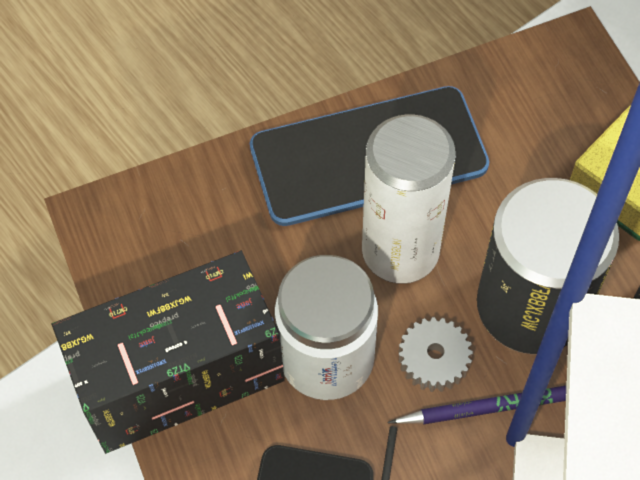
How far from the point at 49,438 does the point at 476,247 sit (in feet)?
1.02

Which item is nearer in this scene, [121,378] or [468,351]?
[121,378]

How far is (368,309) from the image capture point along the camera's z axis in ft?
2.38

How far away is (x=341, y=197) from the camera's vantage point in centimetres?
86.1

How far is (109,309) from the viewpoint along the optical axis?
29.38 inches

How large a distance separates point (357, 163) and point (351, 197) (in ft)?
0.09

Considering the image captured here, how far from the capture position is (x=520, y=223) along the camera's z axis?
28.92 inches

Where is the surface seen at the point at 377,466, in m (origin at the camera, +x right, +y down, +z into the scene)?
(0.036, 0.143, 0.780)

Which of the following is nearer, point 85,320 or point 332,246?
point 85,320

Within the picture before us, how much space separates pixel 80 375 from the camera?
0.73 metres

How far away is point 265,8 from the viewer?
1966mm

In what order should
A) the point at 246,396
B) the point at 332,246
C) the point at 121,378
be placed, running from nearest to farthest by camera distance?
the point at 121,378 < the point at 246,396 < the point at 332,246

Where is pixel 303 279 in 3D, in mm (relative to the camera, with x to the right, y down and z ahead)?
(-10, 23, 734)

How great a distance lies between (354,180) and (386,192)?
0.444 feet

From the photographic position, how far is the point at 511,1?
196.6 cm

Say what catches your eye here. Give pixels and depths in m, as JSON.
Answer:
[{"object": "jar", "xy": [327, 326], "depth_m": 0.720}, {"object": "pen", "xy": [477, 407], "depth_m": 0.787}]

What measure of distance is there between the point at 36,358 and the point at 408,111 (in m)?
0.31

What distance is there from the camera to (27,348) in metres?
1.70
